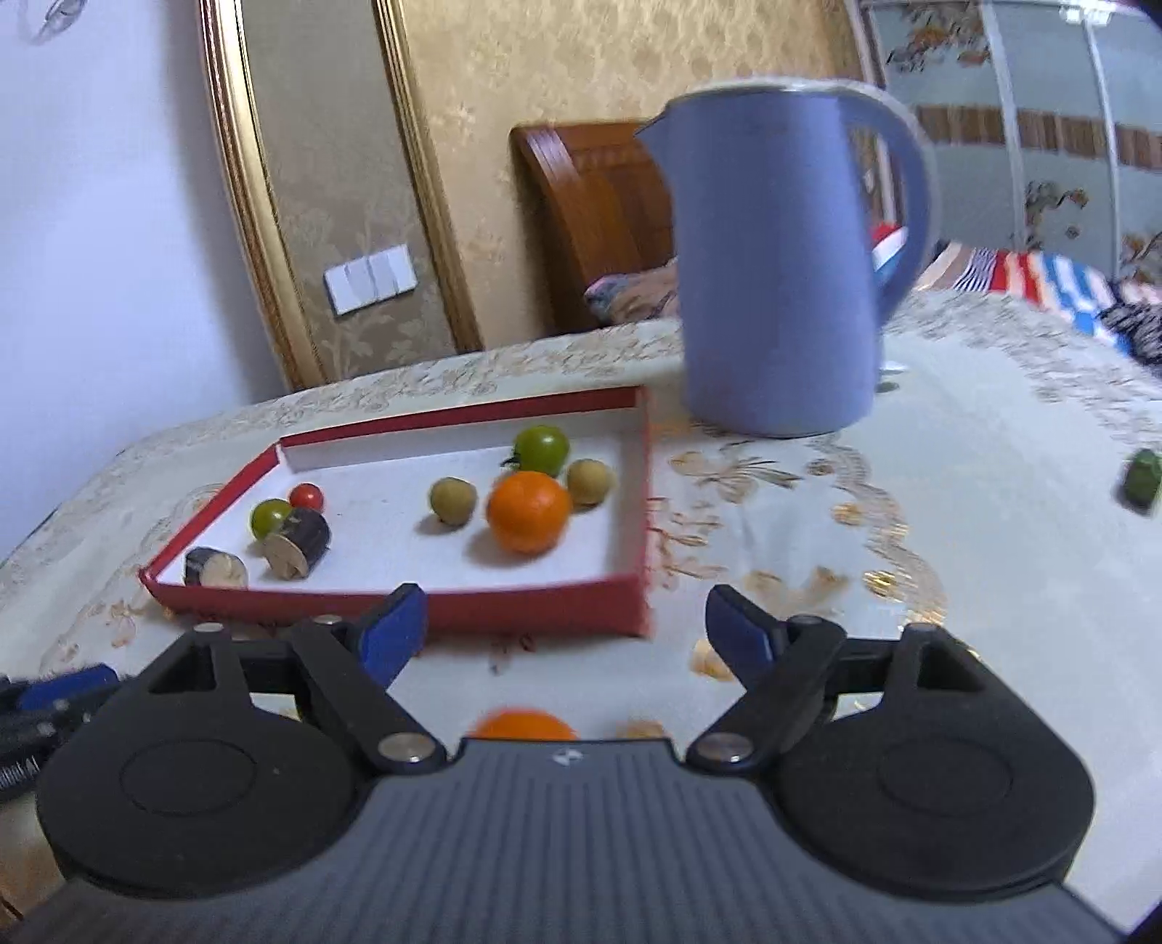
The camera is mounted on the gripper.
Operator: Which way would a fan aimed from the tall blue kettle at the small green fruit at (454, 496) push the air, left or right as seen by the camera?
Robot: left
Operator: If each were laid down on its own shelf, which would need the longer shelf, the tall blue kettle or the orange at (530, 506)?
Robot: the tall blue kettle
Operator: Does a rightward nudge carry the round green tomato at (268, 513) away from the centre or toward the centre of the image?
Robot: toward the centre
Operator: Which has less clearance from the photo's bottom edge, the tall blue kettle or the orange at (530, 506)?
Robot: the orange
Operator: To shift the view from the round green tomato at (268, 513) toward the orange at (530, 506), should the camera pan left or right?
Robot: right
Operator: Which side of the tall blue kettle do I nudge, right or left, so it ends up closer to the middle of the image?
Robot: right
